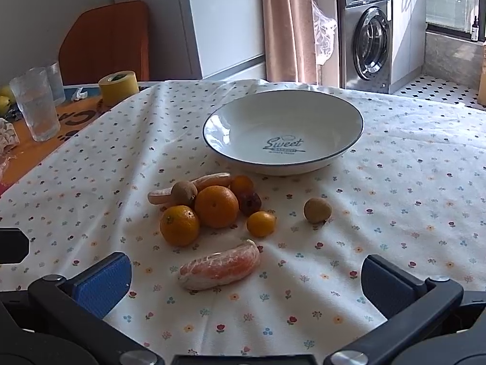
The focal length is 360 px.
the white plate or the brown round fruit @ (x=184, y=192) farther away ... white plate
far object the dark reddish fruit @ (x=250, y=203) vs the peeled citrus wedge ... dark reddish fruit
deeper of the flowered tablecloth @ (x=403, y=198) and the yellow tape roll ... yellow tape roll
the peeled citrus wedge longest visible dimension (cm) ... 7.3
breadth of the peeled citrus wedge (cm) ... 2.9
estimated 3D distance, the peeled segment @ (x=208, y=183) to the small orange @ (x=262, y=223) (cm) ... 7.6
